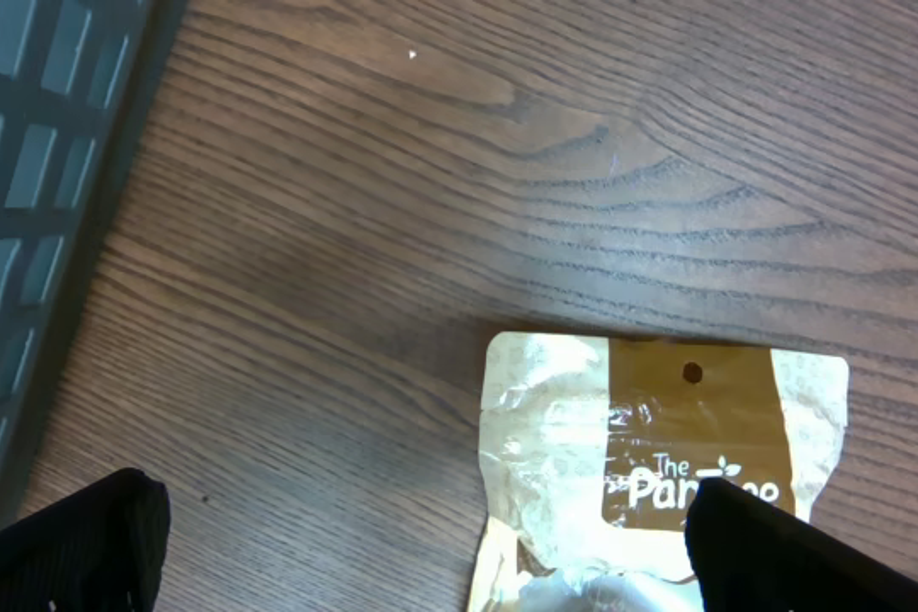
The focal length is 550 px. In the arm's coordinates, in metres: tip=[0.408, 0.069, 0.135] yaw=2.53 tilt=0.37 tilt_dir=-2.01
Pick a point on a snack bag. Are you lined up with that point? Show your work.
Snack bag: pixel (624, 417)
Where the gripper would land: (440, 356)
Offset right in the picture ≈ 0.066 m
Offset up in the picture ≈ -0.014 m
Picture right, in the arm's axes = (cos(yaw), sin(yaw)) = (cos(2.53), sin(2.53)) = (-0.819, 0.574)
Picture up, in the arm's axes = (-sin(yaw), cos(yaw)) = (-0.574, -0.819)
Move = offset right · picture right + offset up · picture up = 0.066 · (-0.819, 0.574) + (-0.014) · (-0.574, -0.819) = (-0.046, 0.049) m
New position = tip + move = (0.408, 0.069) + (-0.046, 0.049) = (0.362, 0.118) m
Length of the move = √((-0.046)² + 0.049²) = 0.067 m
Lined up (within 0.02 m)? 0.067 ≥ 0.02, so no
